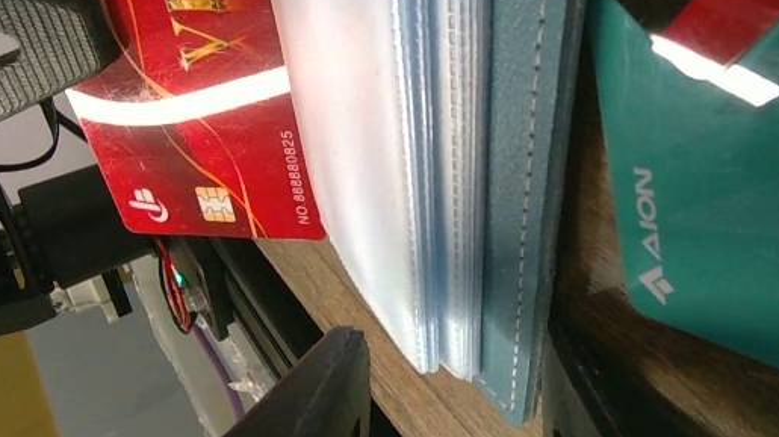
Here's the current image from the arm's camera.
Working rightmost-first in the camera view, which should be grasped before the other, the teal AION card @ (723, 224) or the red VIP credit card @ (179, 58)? The teal AION card
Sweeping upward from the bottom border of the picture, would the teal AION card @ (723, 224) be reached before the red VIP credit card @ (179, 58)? Yes
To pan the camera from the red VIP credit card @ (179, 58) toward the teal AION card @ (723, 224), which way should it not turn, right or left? Left
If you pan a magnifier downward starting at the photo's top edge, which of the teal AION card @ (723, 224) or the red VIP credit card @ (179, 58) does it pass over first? The red VIP credit card
